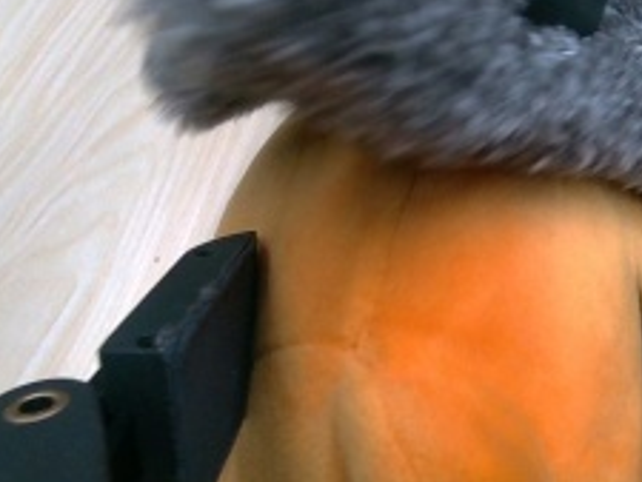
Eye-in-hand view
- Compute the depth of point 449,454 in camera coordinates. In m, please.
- Approximately 0.074 meters.
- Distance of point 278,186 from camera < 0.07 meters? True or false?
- False
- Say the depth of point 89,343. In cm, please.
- It's 21.4 centimeters away.
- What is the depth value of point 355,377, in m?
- Looks like 0.081 meters.
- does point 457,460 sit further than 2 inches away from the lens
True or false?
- True
